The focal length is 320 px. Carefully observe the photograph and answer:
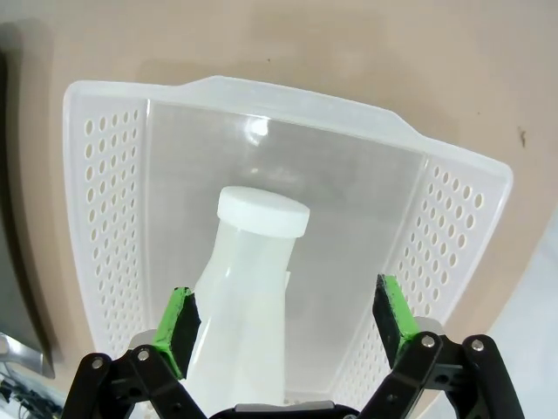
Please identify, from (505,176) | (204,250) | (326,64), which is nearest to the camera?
(505,176)

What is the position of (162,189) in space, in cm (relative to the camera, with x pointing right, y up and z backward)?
(-8.2, 1.9, -20.9)

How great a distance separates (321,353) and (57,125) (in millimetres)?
300

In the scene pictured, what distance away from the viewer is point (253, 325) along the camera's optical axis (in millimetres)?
182

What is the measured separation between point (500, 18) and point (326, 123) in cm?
17.5

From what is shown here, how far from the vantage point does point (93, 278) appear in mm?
162

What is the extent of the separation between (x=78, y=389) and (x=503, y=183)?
0.20 metres

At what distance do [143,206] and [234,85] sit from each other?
13.4 centimetres

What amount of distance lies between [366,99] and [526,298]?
271mm

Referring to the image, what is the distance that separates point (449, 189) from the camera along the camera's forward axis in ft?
0.57

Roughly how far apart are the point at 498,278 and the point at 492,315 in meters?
0.05

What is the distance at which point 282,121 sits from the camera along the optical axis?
0.19 meters

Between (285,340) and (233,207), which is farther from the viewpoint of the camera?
(285,340)

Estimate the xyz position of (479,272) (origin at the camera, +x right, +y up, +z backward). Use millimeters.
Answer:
(175, -48, -237)

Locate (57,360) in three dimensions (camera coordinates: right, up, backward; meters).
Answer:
(-0.288, -0.184, -0.308)

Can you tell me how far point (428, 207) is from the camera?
0.643 feet

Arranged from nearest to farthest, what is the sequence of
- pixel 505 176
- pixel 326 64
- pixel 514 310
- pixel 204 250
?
pixel 505 176
pixel 326 64
pixel 204 250
pixel 514 310

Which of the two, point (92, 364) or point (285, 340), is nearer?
point (92, 364)

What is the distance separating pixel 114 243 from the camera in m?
0.18

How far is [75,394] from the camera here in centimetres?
7.3

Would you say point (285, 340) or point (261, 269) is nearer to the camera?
point (261, 269)

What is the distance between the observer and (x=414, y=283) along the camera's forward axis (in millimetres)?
197

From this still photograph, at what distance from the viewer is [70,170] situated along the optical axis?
5.00 inches
